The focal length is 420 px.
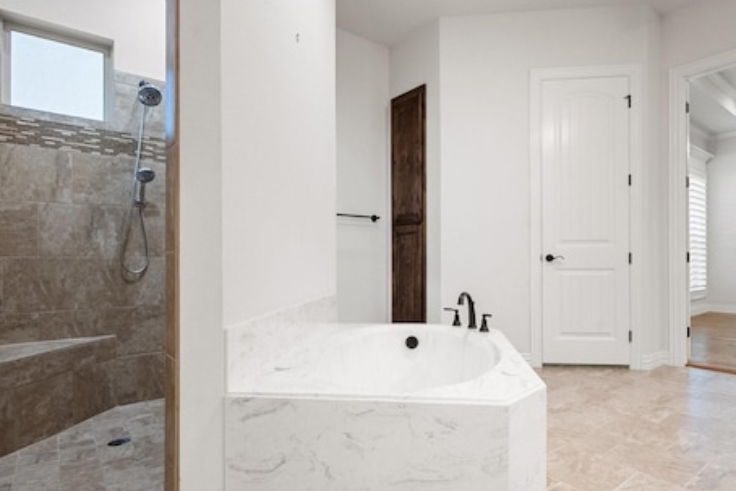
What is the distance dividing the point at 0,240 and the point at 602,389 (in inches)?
140

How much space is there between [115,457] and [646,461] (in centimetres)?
227

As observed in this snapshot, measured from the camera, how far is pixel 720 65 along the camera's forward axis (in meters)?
2.92

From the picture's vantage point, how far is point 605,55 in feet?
10.4

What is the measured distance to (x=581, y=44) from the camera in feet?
10.5

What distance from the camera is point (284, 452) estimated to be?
4.05ft

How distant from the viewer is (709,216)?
597 cm

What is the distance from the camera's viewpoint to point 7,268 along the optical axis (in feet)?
7.54

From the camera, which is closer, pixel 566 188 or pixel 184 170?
pixel 184 170

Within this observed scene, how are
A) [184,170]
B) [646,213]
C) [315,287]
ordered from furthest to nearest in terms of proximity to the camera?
[646,213], [315,287], [184,170]

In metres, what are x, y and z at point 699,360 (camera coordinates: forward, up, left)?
(3.16, -0.94, -2.69)

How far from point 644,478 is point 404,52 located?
3536 millimetres

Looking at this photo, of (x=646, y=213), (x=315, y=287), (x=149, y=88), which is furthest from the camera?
(x=646, y=213)

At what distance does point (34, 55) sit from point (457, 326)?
2.85m

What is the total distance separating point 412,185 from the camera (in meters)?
3.61

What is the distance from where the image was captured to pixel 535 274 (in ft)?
10.4

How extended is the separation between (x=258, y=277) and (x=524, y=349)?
2408mm

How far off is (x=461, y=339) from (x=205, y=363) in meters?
1.27

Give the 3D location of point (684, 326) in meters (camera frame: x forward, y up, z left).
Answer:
(3.02, -0.63, -2.44)

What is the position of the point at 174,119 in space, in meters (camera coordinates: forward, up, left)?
(1.29, 0.36, 0.56)

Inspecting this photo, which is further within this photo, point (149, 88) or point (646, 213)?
point (646, 213)

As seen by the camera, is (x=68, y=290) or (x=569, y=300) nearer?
(x=68, y=290)

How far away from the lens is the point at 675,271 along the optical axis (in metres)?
3.04
